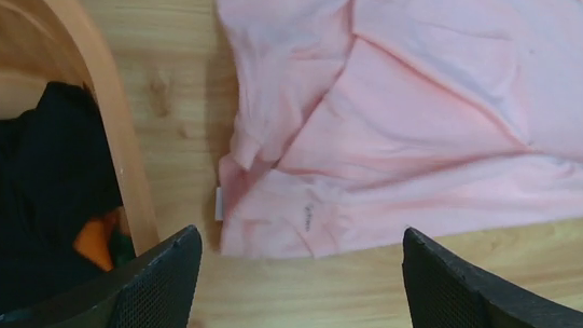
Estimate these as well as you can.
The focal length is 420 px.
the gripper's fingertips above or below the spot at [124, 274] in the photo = Above
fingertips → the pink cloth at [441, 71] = 290 mm
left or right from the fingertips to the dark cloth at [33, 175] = Left
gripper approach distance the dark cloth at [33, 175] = 51 mm
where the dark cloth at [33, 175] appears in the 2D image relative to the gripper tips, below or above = Above
